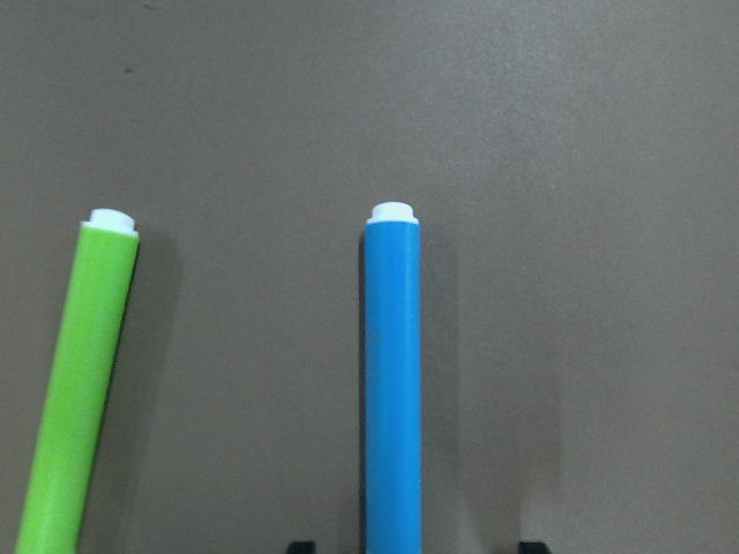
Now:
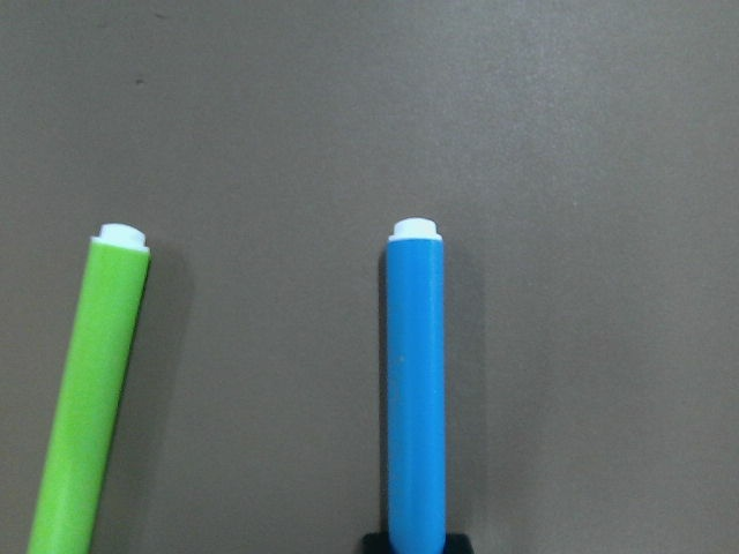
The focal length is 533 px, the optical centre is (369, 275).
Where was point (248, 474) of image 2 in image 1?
[236, 451]
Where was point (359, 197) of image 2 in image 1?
[343, 182]
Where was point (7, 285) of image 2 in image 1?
[1, 269]
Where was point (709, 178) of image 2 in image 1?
[683, 161]
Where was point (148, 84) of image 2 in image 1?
[137, 73]
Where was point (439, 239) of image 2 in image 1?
[415, 222]
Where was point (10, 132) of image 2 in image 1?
[4, 120]
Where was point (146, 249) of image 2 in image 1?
[135, 234]
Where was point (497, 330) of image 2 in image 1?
[477, 310]
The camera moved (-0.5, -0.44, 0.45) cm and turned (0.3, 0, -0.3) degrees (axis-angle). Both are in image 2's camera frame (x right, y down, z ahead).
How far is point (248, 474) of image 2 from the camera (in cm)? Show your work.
Match in image 1: (236, 451)
Lens distortion: small
With the camera's turn undone = (236, 451) rotated by (-0.3, 0, 0.3) degrees = (235, 453)
Shift in y = 453 − 474 = -21 px
Pixels from centre = 453 − 275 = 178 px
Depth = (focal length × move down − pixels from centre × move ahead) / shift = (533 × (-0.44) − 178 × 0.45) / (-21) = (-234.52 − 80.1) / (-21) = -314.62 / (-21) = 15.0 cm
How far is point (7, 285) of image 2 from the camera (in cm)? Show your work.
Match in image 1: (1, 269)
Lens distortion: small
With the camera's turn undone = (1, 269) rotated by (-0.3, 0, 0.3) degrees = (1, 270)
Shift in y = 270 − 285 = -15 px
Pixels from centre = 270 − 275 = -5 px
Depth = (focal length × move down − pixels from centre × move ahead) / shift = (533 × (-0.44) − (-5) × 0.45) / (-15) = (-234.52 − (-2.25)) / (-15) = -232.27 / (-15) = 15.5 cm
